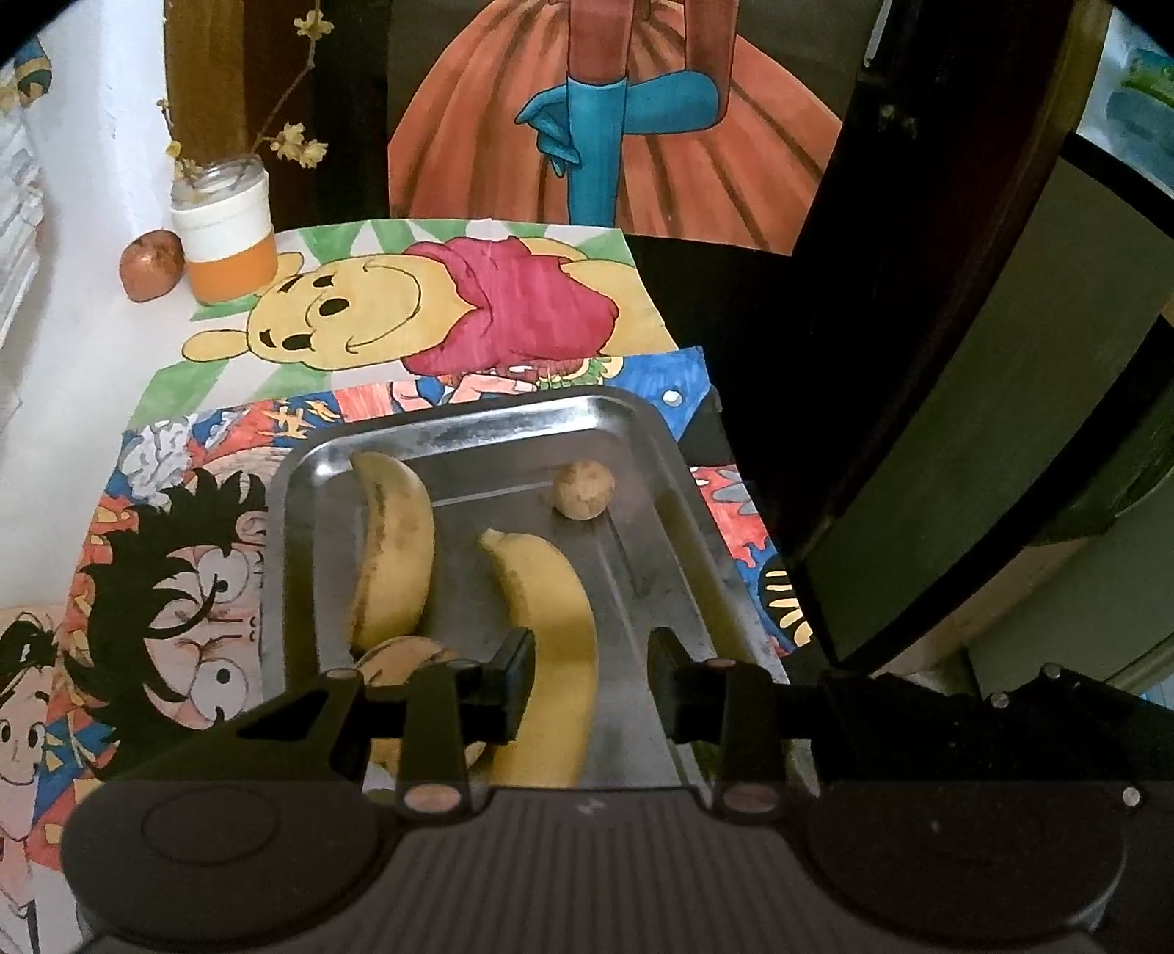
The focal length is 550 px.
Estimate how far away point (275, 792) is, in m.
0.053
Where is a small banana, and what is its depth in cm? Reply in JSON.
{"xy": [401, 531], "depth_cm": 21.1}
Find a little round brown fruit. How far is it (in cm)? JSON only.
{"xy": [585, 485], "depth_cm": 23.9}
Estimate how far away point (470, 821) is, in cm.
5.4
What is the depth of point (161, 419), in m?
0.259
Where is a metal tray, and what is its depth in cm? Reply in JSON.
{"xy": [654, 561], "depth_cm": 24.5}
